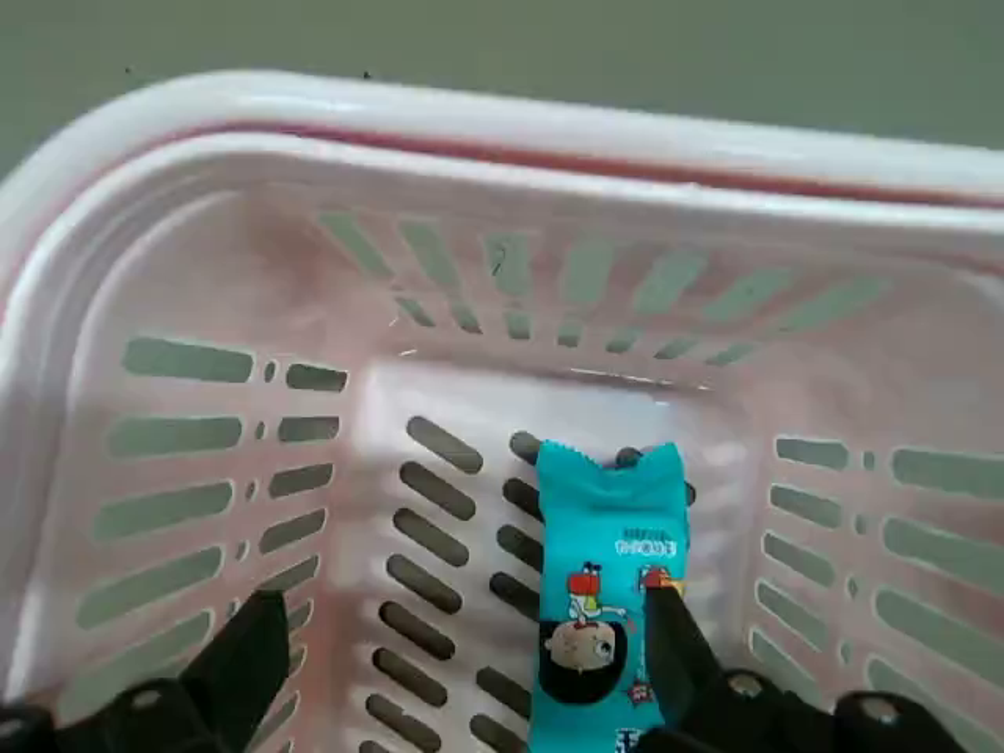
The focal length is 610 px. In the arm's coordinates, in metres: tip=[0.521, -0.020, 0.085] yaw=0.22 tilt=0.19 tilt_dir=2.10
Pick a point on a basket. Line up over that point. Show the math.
Basket: pixel (471, 140)
Where the gripper would land: (495, 534)
Offset right in the image ≈ 0.010 m (measured in the arm's xy plane; from this camera angle, the point appears left of the landing spot)
Offset up in the image ≈ 0.084 m
Image right, in the arm's axes = (cos(yaw), sin(yaw)) = (cos(0.22), sin(0.22)) = (0.976, 0.218)
Image up, in the arm's axes = (-sin(yaw), cos(yaw)) = (-0.218, 0.976)
Move = offset right × image right + offset up × image up = 0.010 × (0.976, 0.218) + 0.084 × (-0.218, 0.976) = (-0.009, 0.084) m
Goal = tip + move = (0.521, -0.020) + (-0.009, 0.084) = (0.512, 0.064) m
Length of the move = √((-0.009)² + 0.084²) = 0.084 m
Lined up before the move (within 0.02 m)? 0.084 ≥ 0.02, so no
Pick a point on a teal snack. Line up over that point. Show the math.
Teal snack: pixel (611, 612)
Where the gripper would land: (495, 534)
Offset right in the image ≈ 0.040 m
Offset up in the image ≈ -0.018 m
Image right, in the arm's axes = (cos(yaw), sin(yaw)) = (cos(0.22), sin(0.22)) = (0.976, 0.218)
Image up, in the arm's axes = (-sin(yaw), cos(yaw)) = (-0.218, 0.976)
Move = offset right × image right + offset up × image up = 0.040 × (0.976, 0.218) + (-0.018) × (-0.218, 0.976) = (0.043, -0.009) m
Goal = tip + move = (0.521, -0.020) + (0.043, -0.009) = (0.564, -0.029) m
Length of the move = √(0.043² + (-0.009)²) = 0.044 m
Lined up before the move (within 0.02 m)? 0.044 ≥ 0.02, so no
